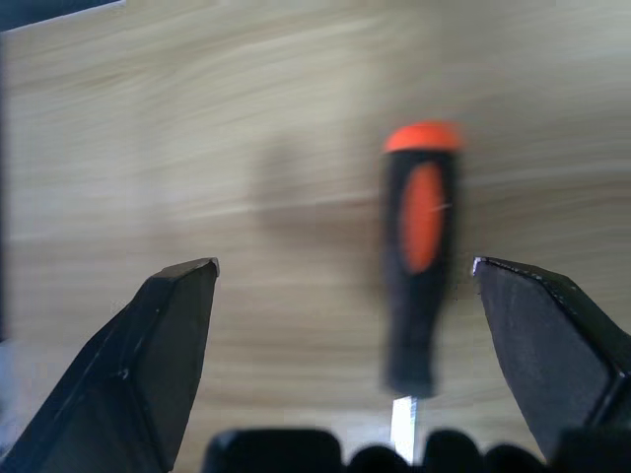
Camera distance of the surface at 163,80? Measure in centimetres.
Estimated at 18.4 centimetres.

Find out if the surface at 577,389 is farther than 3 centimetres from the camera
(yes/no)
Yes

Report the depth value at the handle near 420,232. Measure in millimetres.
The handle near 420,232 sits about 128 millimetres away.

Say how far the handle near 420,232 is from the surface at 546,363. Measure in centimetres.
Roughly 6.1 centimetres.

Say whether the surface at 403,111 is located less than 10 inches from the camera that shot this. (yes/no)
Yes

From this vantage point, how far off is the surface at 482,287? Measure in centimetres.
The depth is 10.2 centimetres.

